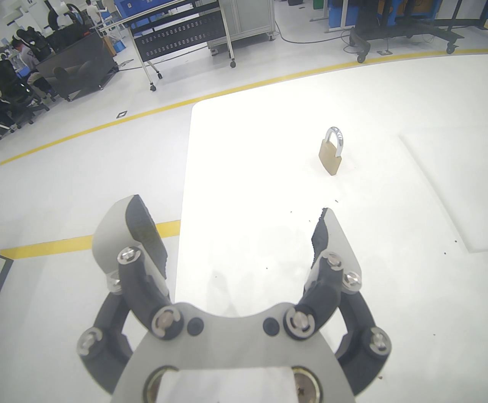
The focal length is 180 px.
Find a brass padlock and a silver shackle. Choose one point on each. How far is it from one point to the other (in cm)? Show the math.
Brass padlock: at (329, 155), depth ≈ 25.9 cm
Silver shackle: at (333, 129), depth ≈ 23.6 cm
Offset in the image plane ≈ 3.0 cm
Depth offset = 25.9 − 23.6 = 2.3 cm
Straight-line distance = √(offset in the image plane² + depth offset²) = √(3.0² + 2.3²) = 3.8 cm
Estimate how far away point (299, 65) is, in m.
2.000
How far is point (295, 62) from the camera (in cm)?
205.2
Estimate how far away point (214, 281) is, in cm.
22.7
